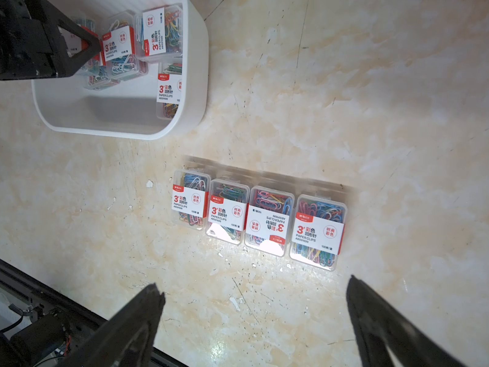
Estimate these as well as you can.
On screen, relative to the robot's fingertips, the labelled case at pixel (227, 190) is higher.
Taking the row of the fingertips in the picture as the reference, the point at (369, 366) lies below it.
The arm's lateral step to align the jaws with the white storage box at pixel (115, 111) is 22 cm left.
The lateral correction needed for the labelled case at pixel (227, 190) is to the left.
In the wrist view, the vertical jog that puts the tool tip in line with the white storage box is 3 cm up.
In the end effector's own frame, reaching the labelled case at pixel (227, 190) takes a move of 3 cm left, 4 cm down and 16 cm forward.
